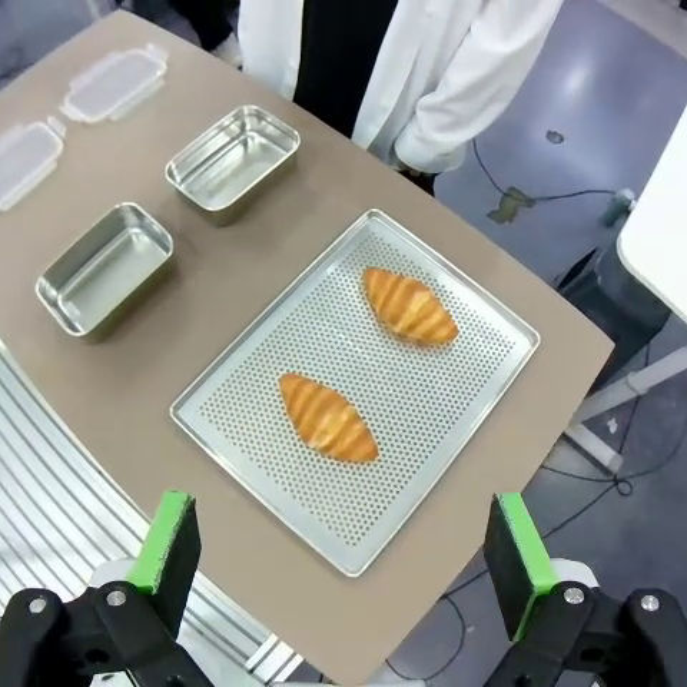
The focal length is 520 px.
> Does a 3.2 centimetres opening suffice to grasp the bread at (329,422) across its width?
no
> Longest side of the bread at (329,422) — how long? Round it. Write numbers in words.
twelve centimetres
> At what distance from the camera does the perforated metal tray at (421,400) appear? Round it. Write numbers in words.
sixty-five centimetres
